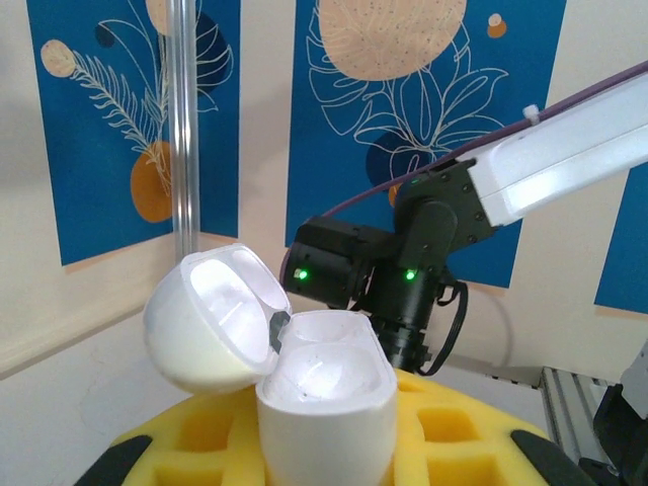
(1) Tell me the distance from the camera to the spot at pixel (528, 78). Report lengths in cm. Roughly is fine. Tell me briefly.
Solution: Maybe 59 centimetres.
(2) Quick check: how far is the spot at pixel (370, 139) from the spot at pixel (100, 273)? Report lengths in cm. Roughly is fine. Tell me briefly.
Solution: Straight line: 53 centimetres.
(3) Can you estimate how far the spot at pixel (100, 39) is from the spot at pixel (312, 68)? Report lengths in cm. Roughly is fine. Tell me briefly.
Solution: About 34 centimetres apart.
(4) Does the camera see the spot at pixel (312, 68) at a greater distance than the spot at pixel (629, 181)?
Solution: Yes.
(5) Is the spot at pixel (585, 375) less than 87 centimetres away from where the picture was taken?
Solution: Yes.
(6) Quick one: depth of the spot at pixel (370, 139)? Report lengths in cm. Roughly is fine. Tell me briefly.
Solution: About 69 centimetres from the camera.
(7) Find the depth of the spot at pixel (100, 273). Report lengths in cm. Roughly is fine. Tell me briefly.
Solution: 70 centimetres, roughly.
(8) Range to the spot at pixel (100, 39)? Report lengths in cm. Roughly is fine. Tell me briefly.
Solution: Close to 63 centimetres.
